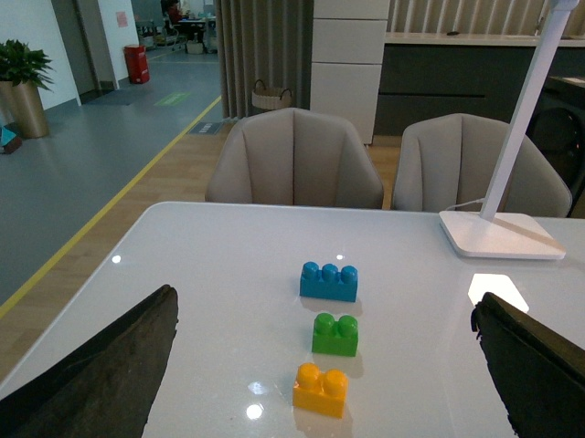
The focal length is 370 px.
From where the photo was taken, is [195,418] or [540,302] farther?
[540,302]

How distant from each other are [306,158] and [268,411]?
685 millimetres

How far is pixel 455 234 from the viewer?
0.778m

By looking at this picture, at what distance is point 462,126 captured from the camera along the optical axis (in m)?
0.987

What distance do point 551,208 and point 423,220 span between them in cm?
36.8

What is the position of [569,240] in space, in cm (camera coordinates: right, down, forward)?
(61.3, 3.7, 79.7)

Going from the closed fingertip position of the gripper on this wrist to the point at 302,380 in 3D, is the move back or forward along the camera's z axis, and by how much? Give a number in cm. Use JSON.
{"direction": "forward", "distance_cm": 32.1}

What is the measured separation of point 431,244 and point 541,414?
0.745m

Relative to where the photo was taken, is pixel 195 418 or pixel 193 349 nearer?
pixel 195 418

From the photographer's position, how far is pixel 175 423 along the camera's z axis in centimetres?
43.3

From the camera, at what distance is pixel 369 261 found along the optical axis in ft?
2.366

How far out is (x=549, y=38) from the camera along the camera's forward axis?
62.6 cm

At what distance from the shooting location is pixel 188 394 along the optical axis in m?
0.466

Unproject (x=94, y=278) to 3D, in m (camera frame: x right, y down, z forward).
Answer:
(-0.363, 0.102, 0.669)

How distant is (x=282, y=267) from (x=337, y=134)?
0.439 m

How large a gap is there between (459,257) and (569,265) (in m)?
0.217

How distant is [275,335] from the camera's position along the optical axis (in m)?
0.553

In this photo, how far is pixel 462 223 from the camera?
0.818 meters

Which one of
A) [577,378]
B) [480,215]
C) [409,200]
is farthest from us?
[409,200]

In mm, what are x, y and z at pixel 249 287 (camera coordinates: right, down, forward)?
(-75, 114, 649)

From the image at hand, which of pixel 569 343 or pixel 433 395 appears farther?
pixel 433 395

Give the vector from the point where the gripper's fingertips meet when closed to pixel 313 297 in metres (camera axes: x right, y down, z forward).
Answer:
(0.029, 0.103, 0.518)

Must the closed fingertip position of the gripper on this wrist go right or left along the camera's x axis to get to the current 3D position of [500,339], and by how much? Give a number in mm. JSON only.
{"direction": "right", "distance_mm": 42}

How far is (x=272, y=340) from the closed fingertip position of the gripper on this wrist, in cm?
46.8

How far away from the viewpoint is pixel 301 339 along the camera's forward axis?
0.545 m

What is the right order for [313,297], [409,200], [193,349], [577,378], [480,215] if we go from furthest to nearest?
1. [409,200]
2. [480,215]
3. [313,297]
4. [193,349]
5. [577,378]

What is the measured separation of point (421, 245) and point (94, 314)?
0.634m
